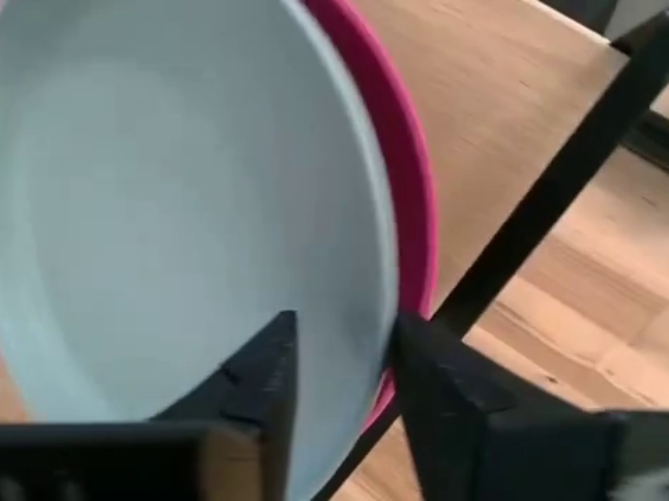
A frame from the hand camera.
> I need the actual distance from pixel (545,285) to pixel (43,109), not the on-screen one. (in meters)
0.303 m
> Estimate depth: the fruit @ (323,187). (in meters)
Not found
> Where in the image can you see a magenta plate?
(413,209)
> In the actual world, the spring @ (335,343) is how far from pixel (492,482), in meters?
Spring not visible
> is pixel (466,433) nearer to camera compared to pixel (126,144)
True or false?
True
